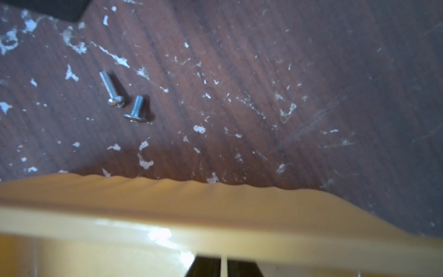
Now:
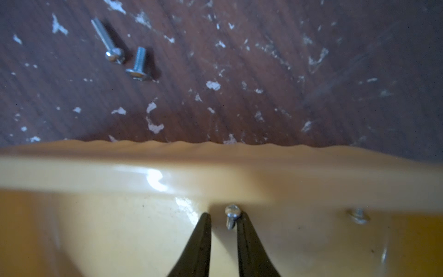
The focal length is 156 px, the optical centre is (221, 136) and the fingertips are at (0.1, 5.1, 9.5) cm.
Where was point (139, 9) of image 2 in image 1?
[140, 65]
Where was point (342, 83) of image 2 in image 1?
[309, 133]
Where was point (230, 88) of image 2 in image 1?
[214, 132]
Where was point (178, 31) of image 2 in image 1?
[171, 83]
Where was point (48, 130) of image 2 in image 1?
[47, 161]
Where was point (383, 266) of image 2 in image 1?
out of view
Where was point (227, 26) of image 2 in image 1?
[213, 82]
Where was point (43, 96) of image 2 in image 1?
[47, 131]
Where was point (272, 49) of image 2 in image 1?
[249, 101]
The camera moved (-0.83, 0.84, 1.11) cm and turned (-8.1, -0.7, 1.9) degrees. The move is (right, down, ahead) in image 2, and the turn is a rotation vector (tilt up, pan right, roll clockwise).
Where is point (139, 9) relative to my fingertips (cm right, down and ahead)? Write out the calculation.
Same point in image 1: (140, 65)
Lens distortion: small
Corrected for the turn = (140, 65) rotated by (8.1, 0.7, -1.9) degrees = (133, 40)
Disparity in y = 40 − 9 = 31 px
Pixels from centre = 40 − 136 = -96 px
Depth = (focal length × move down − pixels from centre × move ahead) / disparity = (156 × 0.84 − (-96) × 1.11) / 31 = (131.04 − (-106.56)) / 31 = 237.6 / 31 = 7.7 cm
Right of the camera ≈ -4.1 cm
Down from the camera ≈ -5.9 cm
From the fingertips = (right, down, depth) − fingertips = (-4.1, -5.9, 7.7) − (0.1, 5.1, 9.5) = (-4.2, -11.0, -1.8) cm
Between the fingers? no
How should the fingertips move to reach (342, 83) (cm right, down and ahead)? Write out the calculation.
Same point in image 1: (309, 133)
Lens distortion: small
Corrected for the turn = (309, 133) rotated by (8.1, 0.7, -1.9) degrees = (312, 108)
Disparity in x = 312 − 342 = -30 px
Pixels from centre = 312 − 221 = 91 px
Depth = (focal length × move right − pixels from centre × move ahead) / disparity = (156 × (-0.83) − 91 × 1.11) / (-30) = (-129.48 − 101.01) / (-30) = -230.49 / (-30) = 7.7 cm
Right of the camera ≈ 6.0 cm
Down from the camera ≈ -2.4 cm
From the fingertips = (right, down, depth) − fingertips = (6.0, -2.4, 7.7) − (0.1, 5.1, 9.5) = (5.9, -7.5, -1.8) cm
Between the fingers? no
